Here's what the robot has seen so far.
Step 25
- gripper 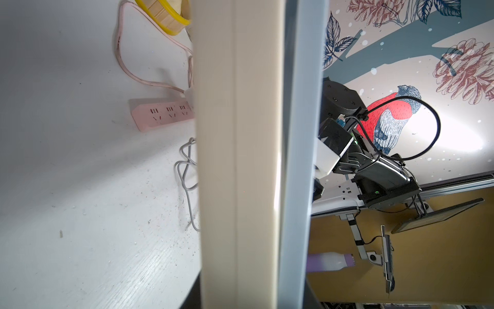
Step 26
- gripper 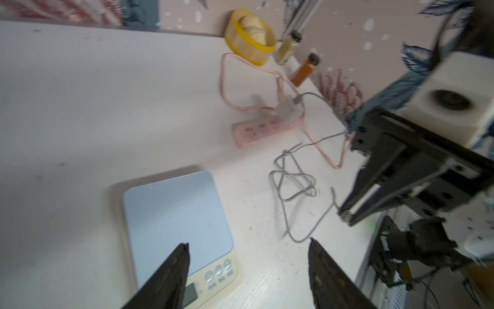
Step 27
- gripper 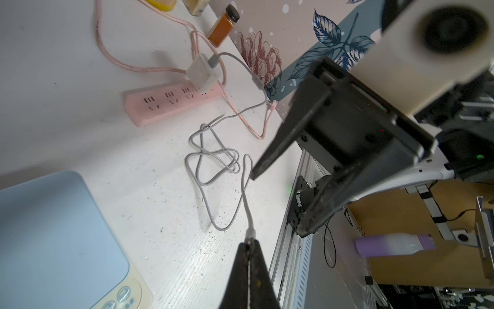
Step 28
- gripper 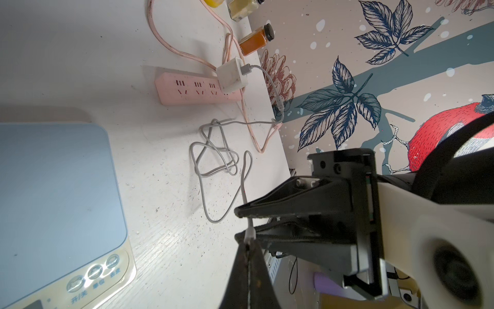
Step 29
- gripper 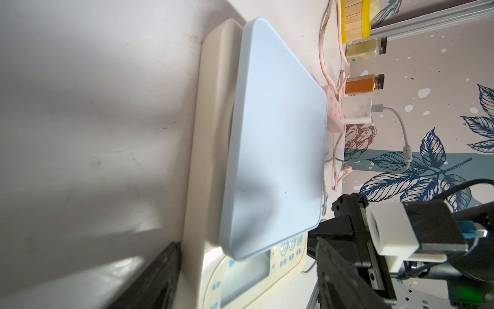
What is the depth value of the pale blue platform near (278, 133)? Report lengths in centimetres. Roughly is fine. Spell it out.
eleven centimetres
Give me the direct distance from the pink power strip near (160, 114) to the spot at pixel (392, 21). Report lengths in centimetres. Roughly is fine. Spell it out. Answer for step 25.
eighty centimetres
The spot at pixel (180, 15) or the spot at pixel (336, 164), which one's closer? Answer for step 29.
the spot at pixel (180, 15)
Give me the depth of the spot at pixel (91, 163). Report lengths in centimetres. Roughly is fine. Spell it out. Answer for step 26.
twenty-five centimetres
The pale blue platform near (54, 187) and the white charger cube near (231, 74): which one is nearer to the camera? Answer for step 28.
the pale blue platform
